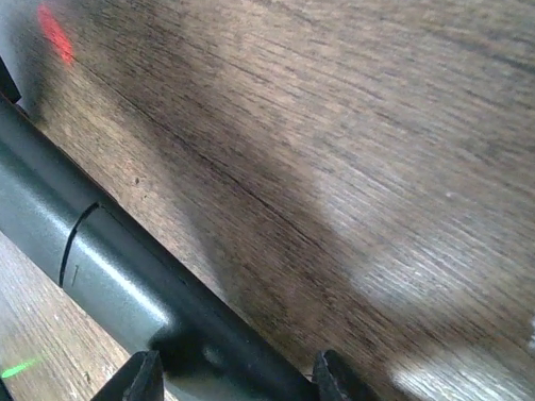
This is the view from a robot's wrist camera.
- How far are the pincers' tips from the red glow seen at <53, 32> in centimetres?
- Estimated at 13.6 centimetres.
